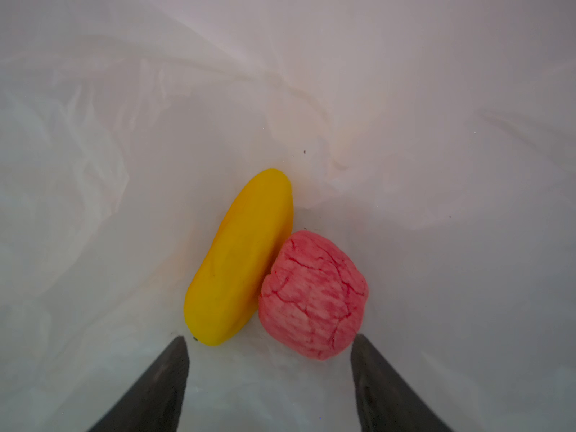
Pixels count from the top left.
<question>Work out how far the surface at column 311, row 365 is from the surface at column 478, row 27. Report lengths in centimetres. Digits only.</question>
<answer>41</answer>
<question>The surface at column 26, row 209 closer than the surface at column 271, row 22?</question>
<answer>yes</answer>
<question>The surface at column 251, row 387 from the surface at column 431, row 89, distance in centimetres? Digits only.</question>
<answer>32</answer>
<question>I'm trying to figure out if the surface at column 251, row 387 or the surface at column 478, row 27 is closer to the camera. Which?</question>
<answer>surface at column 251, row 387</answer>
<question>I'd like the distance from the camera to the surface at column 311, row 365. Report lengths in centimetres. Digits only.</question>
<answer>17</answer>
<question>How far does the surface at column 440, row 95 lie from the point of view of this shot in centimetres? Digits only.</question>
<answer>28</answer>
<question>What's the depth to the surface at column 431, row 89 in centimetres? Digits only.</question>
<answer>28</answer>
